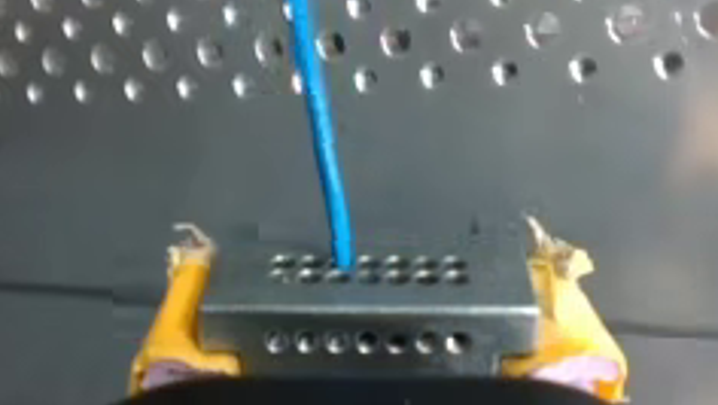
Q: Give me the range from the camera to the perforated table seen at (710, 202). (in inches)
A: 8.8 in
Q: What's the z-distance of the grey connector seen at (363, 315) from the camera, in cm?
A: 11.5 cm
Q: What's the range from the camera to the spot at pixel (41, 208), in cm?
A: 31.6 cm
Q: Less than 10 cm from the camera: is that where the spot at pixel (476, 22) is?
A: No
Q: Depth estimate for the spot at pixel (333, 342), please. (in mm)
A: 119 mm
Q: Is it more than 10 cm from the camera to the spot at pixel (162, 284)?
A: Yes
